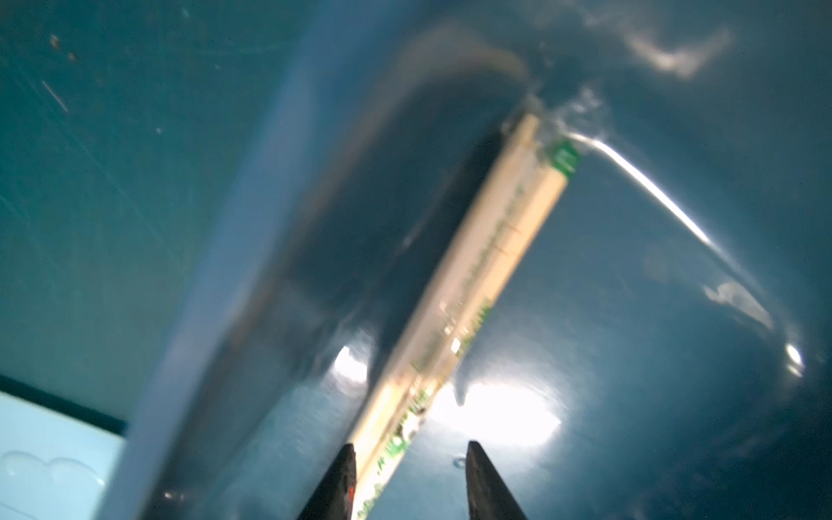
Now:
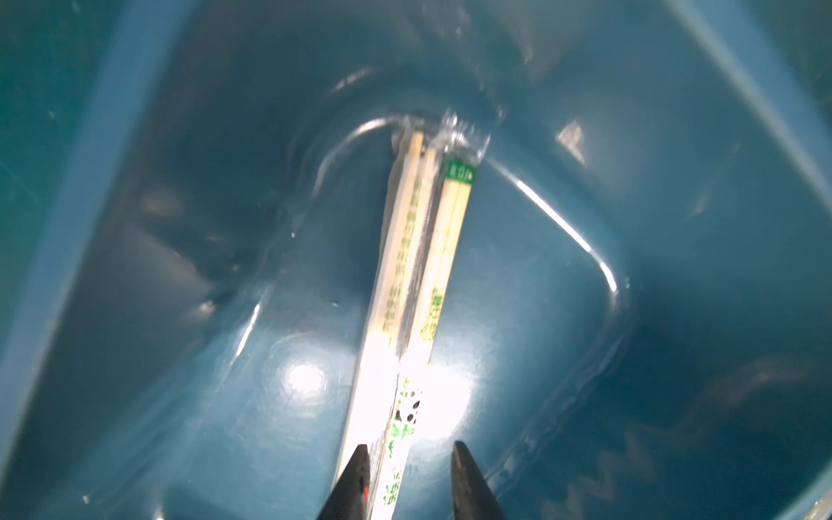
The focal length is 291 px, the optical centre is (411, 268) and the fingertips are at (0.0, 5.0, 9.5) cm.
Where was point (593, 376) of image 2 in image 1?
[745, 459]
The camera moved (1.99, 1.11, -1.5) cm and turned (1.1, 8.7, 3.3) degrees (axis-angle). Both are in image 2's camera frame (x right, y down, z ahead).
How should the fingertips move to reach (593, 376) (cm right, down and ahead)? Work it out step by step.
Match in image 1: (745, 459)
Lens distortion: small
Without the rotation = (745, 459) rotated by (-1.1, -8.7, -3.3) degrees = (669, 423)
Parallax in x = 669 - 593 = 76 px
Pixels from centre = 669 - 411 = 258 px
Depth = (focal length * move right - pixels from centre * move ahead) / parallax = (291 * 1.99 - 258 * (-1.5)) / 76 = (579.09 - (-387)) / 76 = 966.09 / 76 = 12.7 cm
Right of the camera ≈ 7.9 cm
Down from the camera ≈ 4.4 cm
From the fingertips = (right, down, depth) - fingertips = (7.9, 4.4, 12.7) - (0.0, 5.0, 9.5) = (7.9, -0.6, 3.2) cm
If I closed now, would that point be between the fingertips? no
